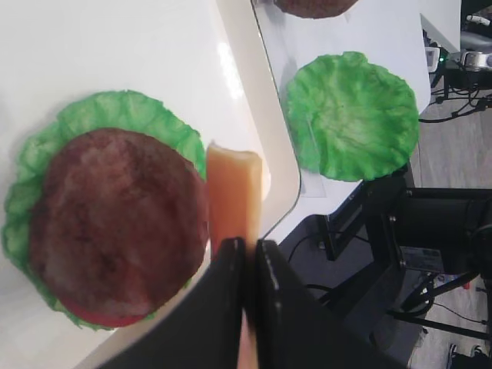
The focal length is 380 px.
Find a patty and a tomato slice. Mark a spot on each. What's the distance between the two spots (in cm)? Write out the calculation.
Patty: at (118, 234), depth ≈ 17.4 cm
Tomato slice: at (94, 318), depth ≈ 17.1 cm
Difference in the image plane ≈ 3.9 cm
Depth difference = 17.4 − 17.1 = 0.3 cm
Distance = √(difference in the image plane² + depth difference²) = √(3.9² + 0.3²) = 3.9 cm
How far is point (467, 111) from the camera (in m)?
1.354
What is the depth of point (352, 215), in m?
1.670
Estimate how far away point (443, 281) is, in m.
0.490
